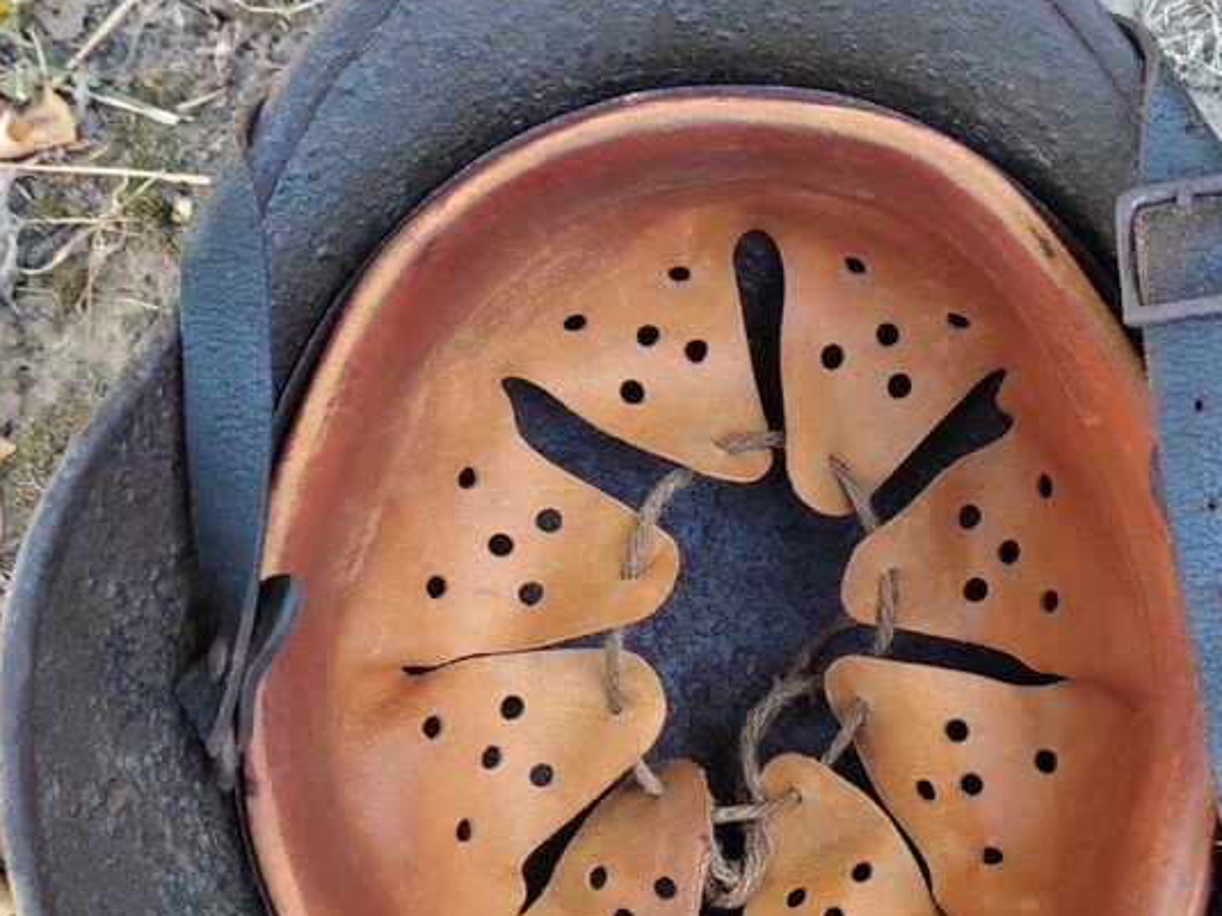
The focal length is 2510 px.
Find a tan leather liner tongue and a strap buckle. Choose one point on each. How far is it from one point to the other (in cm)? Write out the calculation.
Tan leather liner tongue: pixel (494, 549), depth ~ 49.1 cm
Strap buckle: pixel (1182, 206), depth ~ 41.6 cm
Difference in the image plane ~ 13.0 cm
Depth difference = 49.1 - 41.6 = 7.5 cm
Distance = sqrt(difference in the image plane**2 + depth difference**2) = sqrt(13.0**2 + 7.5**2) = 15.0 cm
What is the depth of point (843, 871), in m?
0.496
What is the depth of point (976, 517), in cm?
49.1
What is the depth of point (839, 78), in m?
0.461
